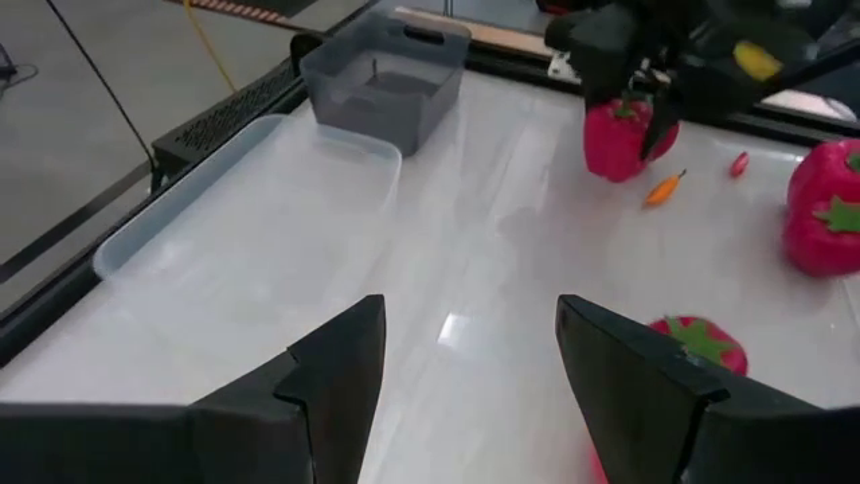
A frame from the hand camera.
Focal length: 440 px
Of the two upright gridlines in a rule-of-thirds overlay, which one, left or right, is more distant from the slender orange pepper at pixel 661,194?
left
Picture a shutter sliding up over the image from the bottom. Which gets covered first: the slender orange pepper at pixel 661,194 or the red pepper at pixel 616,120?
the slender orange pepper
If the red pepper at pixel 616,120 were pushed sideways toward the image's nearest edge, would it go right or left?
right
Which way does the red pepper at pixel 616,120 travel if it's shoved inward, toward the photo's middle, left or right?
left
